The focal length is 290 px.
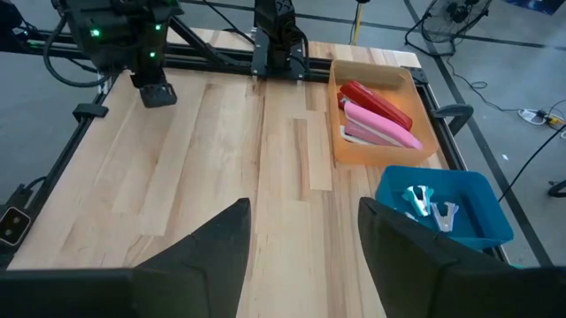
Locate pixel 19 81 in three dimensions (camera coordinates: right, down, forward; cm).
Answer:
(-165.2, -50.2, 179.4)

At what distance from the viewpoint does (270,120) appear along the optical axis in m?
0.61

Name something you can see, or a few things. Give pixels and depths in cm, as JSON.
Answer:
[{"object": "orange bin", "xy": [380, 140], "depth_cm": 55.5}, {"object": "blue bin", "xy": [478, 191], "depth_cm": 50.1}]

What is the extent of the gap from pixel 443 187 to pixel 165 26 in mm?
544

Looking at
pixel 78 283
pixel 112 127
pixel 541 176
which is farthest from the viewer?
pixel 541 176

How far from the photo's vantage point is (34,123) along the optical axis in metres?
1.61

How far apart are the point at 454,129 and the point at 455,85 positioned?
76.90 inches

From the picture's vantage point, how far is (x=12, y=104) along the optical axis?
5.505ft

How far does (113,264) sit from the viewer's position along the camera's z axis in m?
0.41

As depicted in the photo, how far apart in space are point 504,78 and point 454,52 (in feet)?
1.51

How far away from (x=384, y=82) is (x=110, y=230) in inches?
25.30

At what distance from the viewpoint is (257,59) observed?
0.69 metres

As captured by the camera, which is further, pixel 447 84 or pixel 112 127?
pixel 447 84

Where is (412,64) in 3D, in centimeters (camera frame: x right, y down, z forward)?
(35.9, -26.2, 77.5)

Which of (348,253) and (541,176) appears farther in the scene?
(541,176)

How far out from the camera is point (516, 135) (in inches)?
77.17

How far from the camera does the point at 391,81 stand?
0.69m

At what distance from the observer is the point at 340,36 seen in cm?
257.4
